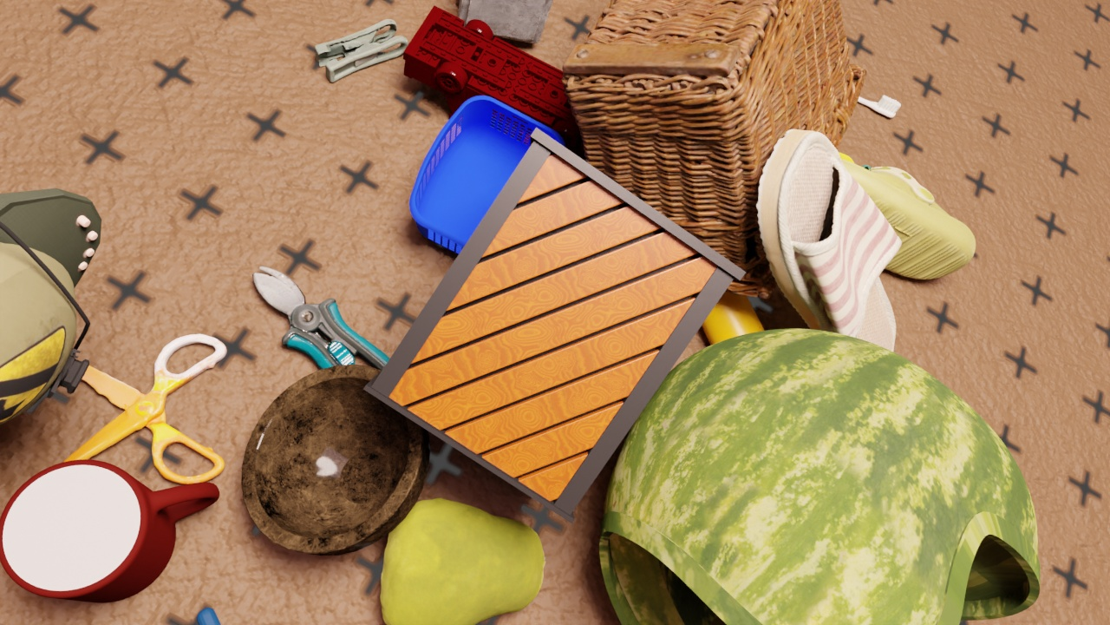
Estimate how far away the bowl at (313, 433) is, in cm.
51.9
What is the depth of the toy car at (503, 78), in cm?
65.7
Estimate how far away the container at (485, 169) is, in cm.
61.4
